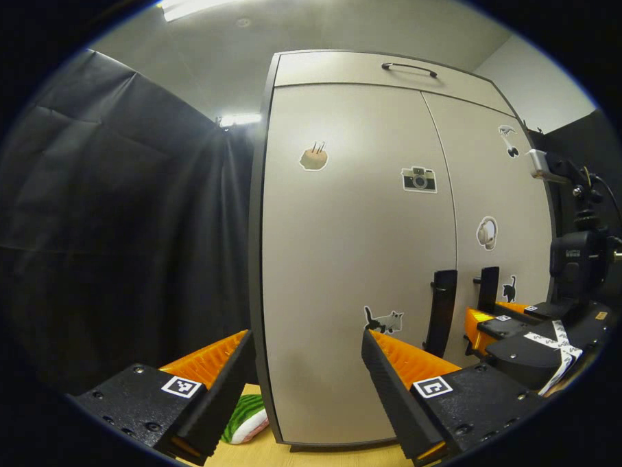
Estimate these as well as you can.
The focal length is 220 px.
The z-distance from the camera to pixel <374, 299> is 0.236m.
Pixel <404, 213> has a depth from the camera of 0.240m.
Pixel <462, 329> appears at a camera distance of 0.217m.
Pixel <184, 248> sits 0.617m from the camera.
